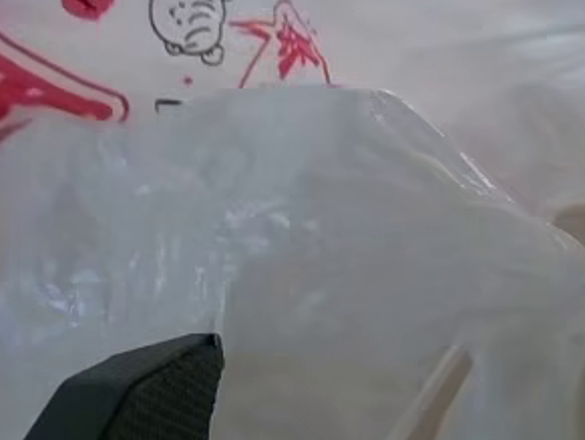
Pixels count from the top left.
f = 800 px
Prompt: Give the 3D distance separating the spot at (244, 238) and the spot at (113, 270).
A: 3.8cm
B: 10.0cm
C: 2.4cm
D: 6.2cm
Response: C

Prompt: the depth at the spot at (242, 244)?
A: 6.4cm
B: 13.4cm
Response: B

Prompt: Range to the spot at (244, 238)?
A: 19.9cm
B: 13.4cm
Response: B

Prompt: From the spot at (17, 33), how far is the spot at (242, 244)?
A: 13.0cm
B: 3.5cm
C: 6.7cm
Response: A

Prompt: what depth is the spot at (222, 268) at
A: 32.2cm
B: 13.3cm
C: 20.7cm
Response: B

